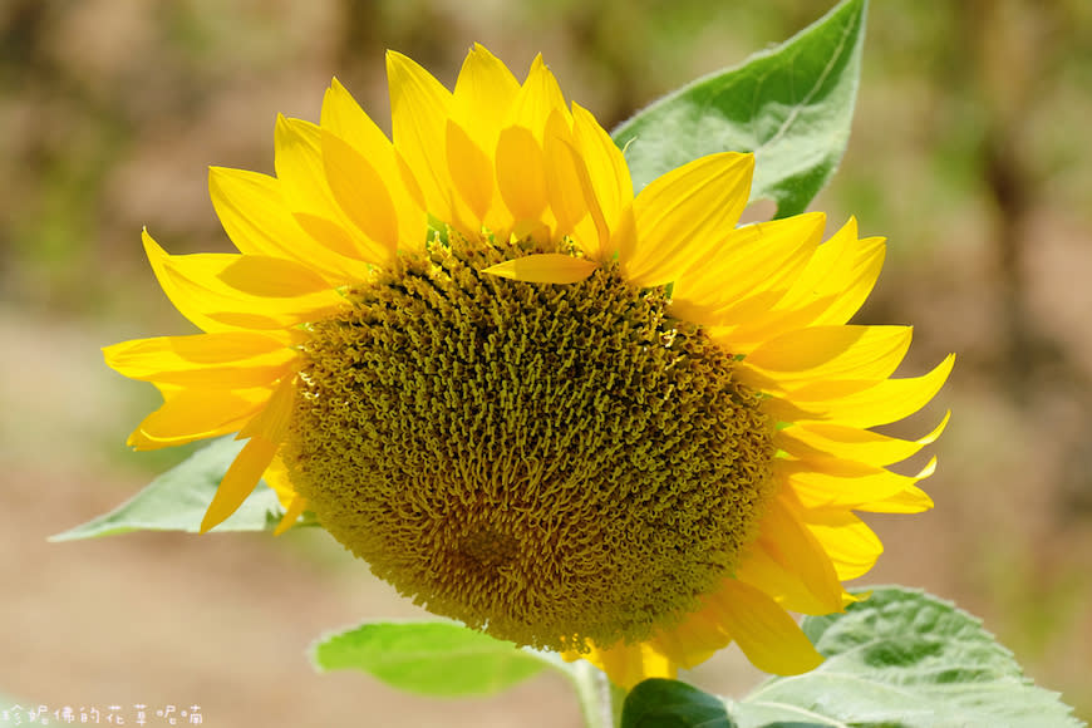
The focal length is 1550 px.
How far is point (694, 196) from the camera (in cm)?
33.9
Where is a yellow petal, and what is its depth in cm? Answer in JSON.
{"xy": [224, 298], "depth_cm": 36.2}
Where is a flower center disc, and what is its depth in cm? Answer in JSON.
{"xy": [529, 448], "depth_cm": 35.5}
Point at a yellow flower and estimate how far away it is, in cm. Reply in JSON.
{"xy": [545, 373], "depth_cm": 34.8}
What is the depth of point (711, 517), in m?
0.36
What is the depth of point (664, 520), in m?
0.36
